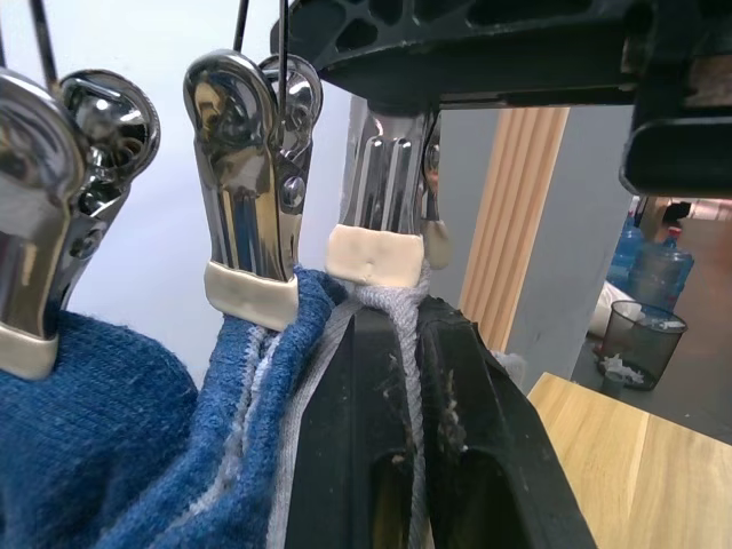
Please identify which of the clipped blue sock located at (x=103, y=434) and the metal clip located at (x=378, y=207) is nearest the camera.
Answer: That's the clipped blue sock.
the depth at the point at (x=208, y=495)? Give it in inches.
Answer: Around 2.7 inches.
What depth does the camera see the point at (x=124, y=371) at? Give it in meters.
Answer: 0.079 meters.
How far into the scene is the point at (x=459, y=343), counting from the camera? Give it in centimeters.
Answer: Looks like 7.6 centimeters.
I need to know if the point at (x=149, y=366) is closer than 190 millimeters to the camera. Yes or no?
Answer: yes
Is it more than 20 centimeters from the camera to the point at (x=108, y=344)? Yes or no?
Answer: no
